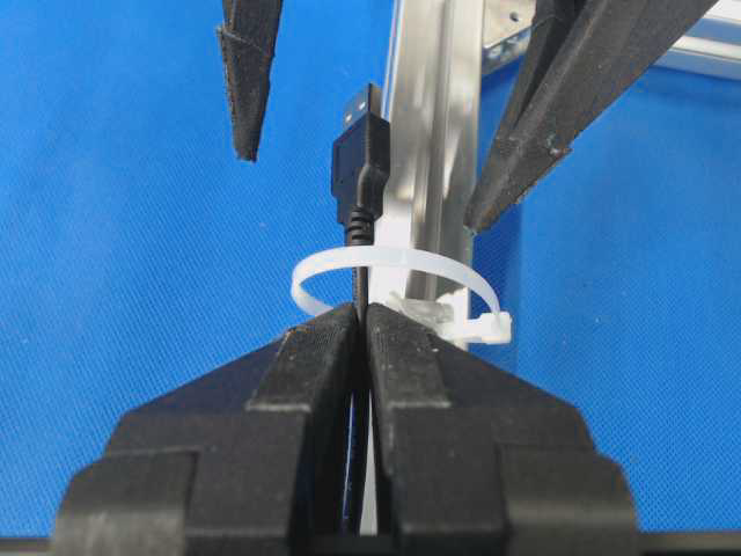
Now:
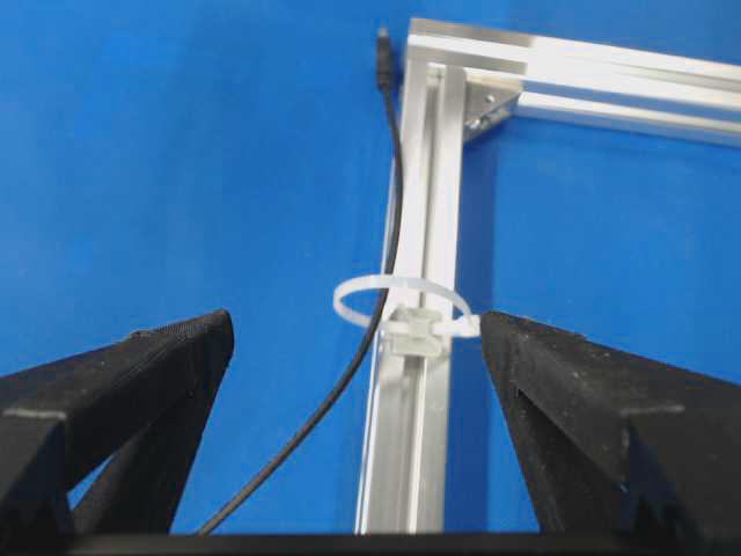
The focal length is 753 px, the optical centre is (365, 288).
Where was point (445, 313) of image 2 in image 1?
[458, 308]
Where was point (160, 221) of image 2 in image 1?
[57, 175]
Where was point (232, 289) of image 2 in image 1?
[154, 270]
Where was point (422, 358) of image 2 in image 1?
hidden
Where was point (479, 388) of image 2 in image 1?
hidden
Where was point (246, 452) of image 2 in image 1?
hidden
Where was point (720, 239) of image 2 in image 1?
out of view
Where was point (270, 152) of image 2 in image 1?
[216, 86]
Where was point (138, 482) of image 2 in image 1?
on the gripper
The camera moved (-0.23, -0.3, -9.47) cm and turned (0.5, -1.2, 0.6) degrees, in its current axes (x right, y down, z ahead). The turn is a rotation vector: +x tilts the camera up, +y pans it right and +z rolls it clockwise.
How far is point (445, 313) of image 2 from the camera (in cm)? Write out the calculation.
In image 1: (458, 308)
Lens distortion: small
Corrected for the turn = (458, 308) rotated by (-0.5, 1.2, -0.6) degrees = (474, 314)
Disparity in x = 474 - 445 = 29 px
Pixels from centre = 474 - 365 = 109 px
Depth = (focal length * move right - pixels from centre * move ahead) / disparity = (753 * (-0.23) - 109 * (-9.47)) / 29 = (-173.19 - (-1032.23)) / 29 = 859.04 / 29 = 29.6 cm
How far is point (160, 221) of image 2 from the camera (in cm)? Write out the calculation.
In image 1: (57, 175)
Lens distortion: small
Corrected for the turn = (57, 175) rotated by (-0.5, 1.2, -0.6) degrees = (75, 186)
Disparity in x = 75 - 160 = -85 px
Pixels from centre = 75 - 365 = -290 px
Depth = (focal length * move right - pixels from centre * move ahead) / disparity = (753 * (-0.23) - (-290) * (-9.47)) / (-85) = (-173.19 - 2746.3) / (-85) = -2919.49 / (-85) = 34.3 cm
